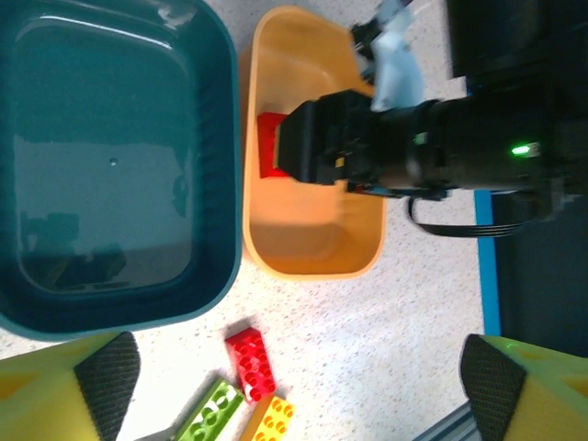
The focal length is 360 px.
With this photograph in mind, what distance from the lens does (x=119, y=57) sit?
291 mm

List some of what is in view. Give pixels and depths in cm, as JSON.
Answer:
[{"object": "red lego", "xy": [251, 363], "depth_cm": 33.4}, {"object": "orange-yellow bin", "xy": [312, 248], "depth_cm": 39.8}]

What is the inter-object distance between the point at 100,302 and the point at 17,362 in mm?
231

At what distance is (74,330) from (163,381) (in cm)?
11.5

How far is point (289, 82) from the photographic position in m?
0.38

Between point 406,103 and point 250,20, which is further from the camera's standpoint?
point 250,20

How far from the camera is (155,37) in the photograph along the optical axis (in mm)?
297

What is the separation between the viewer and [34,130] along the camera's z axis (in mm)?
258

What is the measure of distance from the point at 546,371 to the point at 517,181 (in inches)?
5.59

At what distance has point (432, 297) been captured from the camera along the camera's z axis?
1.710ft

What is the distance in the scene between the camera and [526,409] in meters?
0.07

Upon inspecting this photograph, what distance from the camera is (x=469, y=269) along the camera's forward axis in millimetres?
579

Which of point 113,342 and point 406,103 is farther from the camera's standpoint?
point 406,103

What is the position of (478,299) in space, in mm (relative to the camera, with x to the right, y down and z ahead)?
(307, 133, 592)

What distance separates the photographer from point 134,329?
0.775 feet

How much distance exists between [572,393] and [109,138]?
31.5cm

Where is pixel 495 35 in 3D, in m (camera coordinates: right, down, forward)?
(0.096, -0.088, 0.168)

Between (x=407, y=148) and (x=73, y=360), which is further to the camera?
(x=407, y=148)
